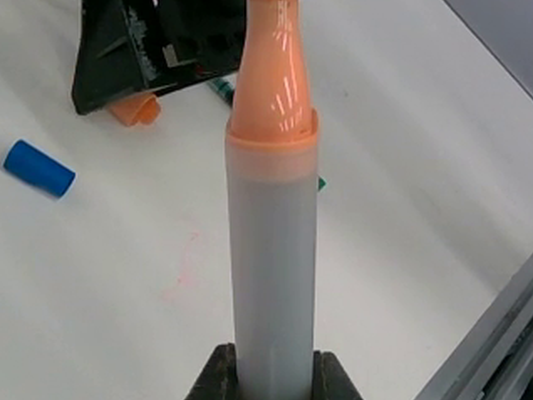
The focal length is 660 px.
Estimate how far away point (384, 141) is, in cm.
49.2
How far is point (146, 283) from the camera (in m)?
0.330
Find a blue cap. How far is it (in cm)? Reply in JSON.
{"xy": [27, 163], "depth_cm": 31.6}
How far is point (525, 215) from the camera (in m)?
0.546
